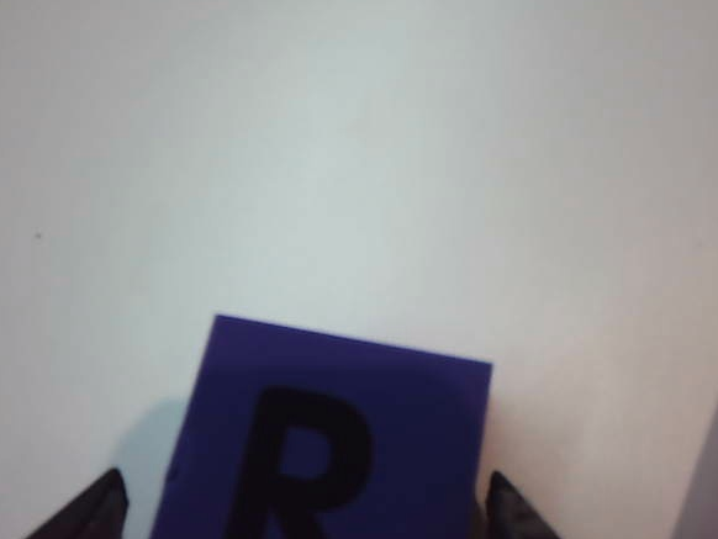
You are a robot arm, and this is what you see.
How far from the camera would you say the spot at 627,190 is (millimeters)? Roughly is fine.
146 millimeters
Depth reading at the spot at 57,386 (millimeters)? Roughly is fine.
160 millimeters
Is the spot at 190,115 out past 300 millimeters from the camera?
Nope
what depth is the spot at 649,85 at
[millimeters] Roughly is fine.
153 millimeters
Which is the more distant of the spot at 422,443 and the spot at 90,159?
The spot at 90,159
quick q: the spot at 532,385 under 300 millimeters from the cam?
Yep
